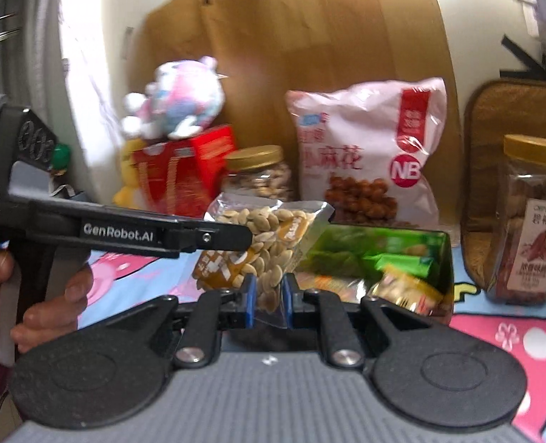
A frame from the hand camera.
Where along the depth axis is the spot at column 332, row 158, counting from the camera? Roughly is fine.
14 in.
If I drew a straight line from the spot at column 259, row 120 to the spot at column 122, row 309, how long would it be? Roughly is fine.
15 in.
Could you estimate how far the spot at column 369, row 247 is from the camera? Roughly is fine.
10 in.
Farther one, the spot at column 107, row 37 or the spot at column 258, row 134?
The spot at column 107, row 37.
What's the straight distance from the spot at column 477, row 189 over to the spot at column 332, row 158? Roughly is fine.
9 in.
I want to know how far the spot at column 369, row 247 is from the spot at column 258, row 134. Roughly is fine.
12 in.
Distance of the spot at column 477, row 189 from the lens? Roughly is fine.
12 in.
